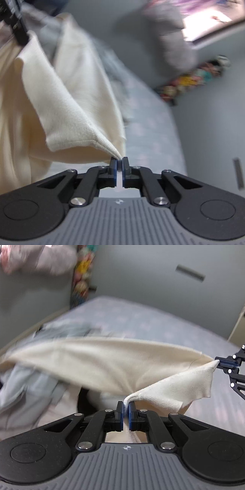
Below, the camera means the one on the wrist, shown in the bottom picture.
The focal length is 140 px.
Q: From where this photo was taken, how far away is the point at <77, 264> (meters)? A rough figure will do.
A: Its depth is about 1.52 m.
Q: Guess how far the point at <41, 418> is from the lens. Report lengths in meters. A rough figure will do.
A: Around 0.24 m.
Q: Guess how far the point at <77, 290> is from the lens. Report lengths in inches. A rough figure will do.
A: Maybe 70 in.
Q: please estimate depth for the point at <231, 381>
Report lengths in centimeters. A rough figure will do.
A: That's 19 cm.
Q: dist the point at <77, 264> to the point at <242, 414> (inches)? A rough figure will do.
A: I get 91 in.
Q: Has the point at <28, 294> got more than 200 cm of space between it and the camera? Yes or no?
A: No.
